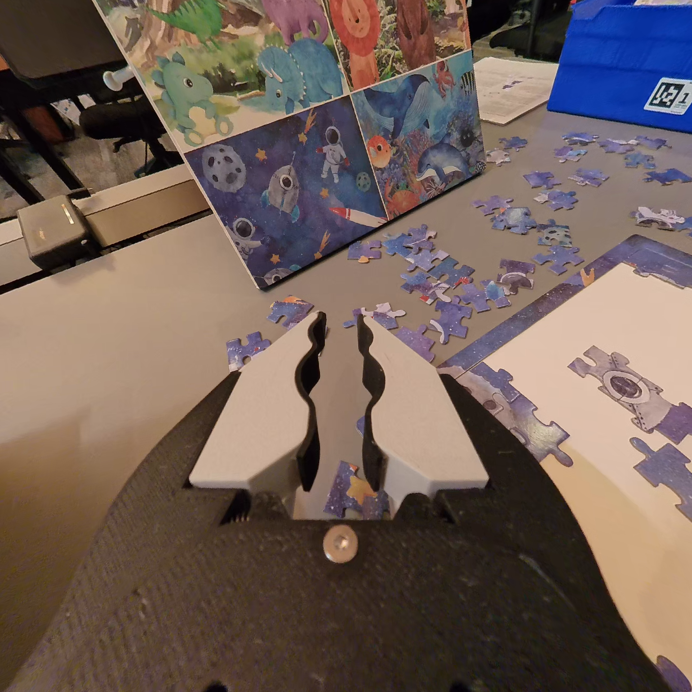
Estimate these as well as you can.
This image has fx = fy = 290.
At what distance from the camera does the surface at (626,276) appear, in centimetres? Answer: Estimated at 23 cm.
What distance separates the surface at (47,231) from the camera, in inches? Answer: 13 in.
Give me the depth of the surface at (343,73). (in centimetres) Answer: It's roughly 24 cm from the lens.
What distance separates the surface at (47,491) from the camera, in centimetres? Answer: I'd estimate 18 cm.
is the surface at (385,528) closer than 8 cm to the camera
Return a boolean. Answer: True
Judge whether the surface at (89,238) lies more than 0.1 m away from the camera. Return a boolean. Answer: True
